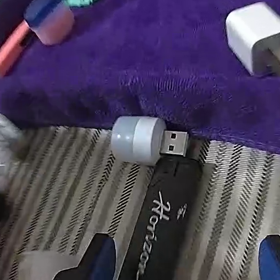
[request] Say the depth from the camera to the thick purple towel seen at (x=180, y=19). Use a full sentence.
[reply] The distance from the camera to the thick purple towel seen at (x=180, y=19) comes out to 21.4 centimetres.
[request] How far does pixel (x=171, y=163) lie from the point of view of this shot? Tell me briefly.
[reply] From the lens, pixel (x=171, y=163) is about 14.7 centimetres away.
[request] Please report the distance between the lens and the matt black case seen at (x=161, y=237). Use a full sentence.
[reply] From the lens, the matt black case seen at (x=161, y=237) is about 13.0 centimetres away.
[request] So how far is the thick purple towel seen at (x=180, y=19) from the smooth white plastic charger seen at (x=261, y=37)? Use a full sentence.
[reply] The straight-line distance between the thick purple towel seen at (x=180, y=19) and the smooth white plastic charger seen at (x=261, y=37) is 8.2 centimetres.
